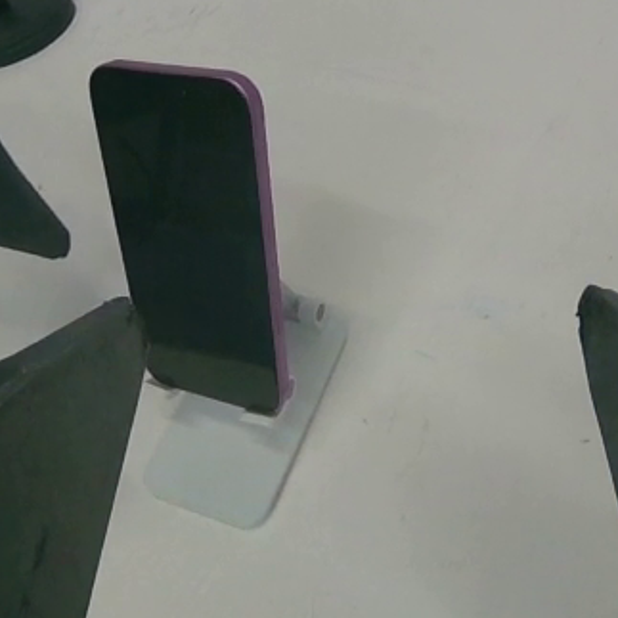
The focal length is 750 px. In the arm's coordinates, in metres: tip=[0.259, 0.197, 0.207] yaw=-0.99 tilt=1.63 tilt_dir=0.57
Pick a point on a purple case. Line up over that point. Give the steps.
Purple case: at (238, 79)
Going straight down, the gripper lands at: (461, 600)
Offset right in the picture ≈ -0.048 m
Offset up in the picture ≈ 0.118 m
Picture right, in the arm's axes = (cos(yaw), sin(yaw)) = (cos(-0.99), sin(-0.99)) = (0.549, -0.836)
Picture up, in the arm's axes = (-sin(yaw), cos(yaw)) = (0.836, 0.549)
Move = offset right * picture right + offset up * picture up = -0.048 * (0.549, -0.836) + 0.118 * (0.836, 0.549) = (0.072, 0.105) m
Target = tip + move = (0.259, 0.197) + (0.072, 0.105) = (0.331, 0.302) m
Distance to move = sqrt(0.072^2 + 0.105^2) = 0.127 m
Lined up before moving (within 0.02 m)? 0.127 >= 0.02, so no
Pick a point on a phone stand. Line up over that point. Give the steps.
Phone stand: at (220, 462)
Going straight down, the gripper lands at: (461, 600)
Offset right in the picture ≈ -0.106 m
Offset up in the picture ≈ 0.065 m
Picture right, in the arm's axes = (cos(yaw), sin(yaw)) = (cos(-0.99), sin(-0.99)) = (0.549, -0.836)
Picture up, in the arm's axes = (-sin(yaw), cos(yaw)) = (0.836, 0.549)
Move = offset right * picture right + offset up * picture up = -0.106 * (0.549, -0.836) + 0.065 * (0.836, 0.549) = (-0.004, 0.124) m
Target = tip + move = (0.259, 0.197) + (-0.004, 0.124) = (0.255, 0.321) m
Distance to move = sqrt((-0.004)^2 + 0.124^2) = 0.124 m
Lined up before moving (within 0.02 m)? 0.124 >= 0.02, so no
